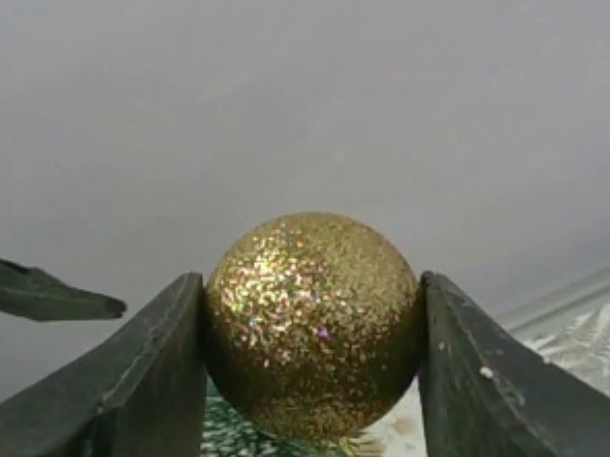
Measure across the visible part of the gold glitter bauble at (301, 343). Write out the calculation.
Real size ~ 3.7 cm
Edges: (252, 423), (371, 230)
Size in pixels = sqrt((371 - 252)**2 + (423 - 230)**2) = 227 px
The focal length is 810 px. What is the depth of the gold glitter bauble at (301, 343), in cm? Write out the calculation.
Distance from the camera = focal length * real size / size in pixels = 810 * 3.7 / 227 = 13.2 cm
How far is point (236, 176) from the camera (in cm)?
70.7
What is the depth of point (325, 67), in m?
0.667
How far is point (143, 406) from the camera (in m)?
0.085
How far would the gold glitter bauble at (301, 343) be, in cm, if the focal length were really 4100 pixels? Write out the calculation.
Distance from the camera = focal length * real size / size in pixels = 4100 * 3.7 / 227 = 66.8 cm
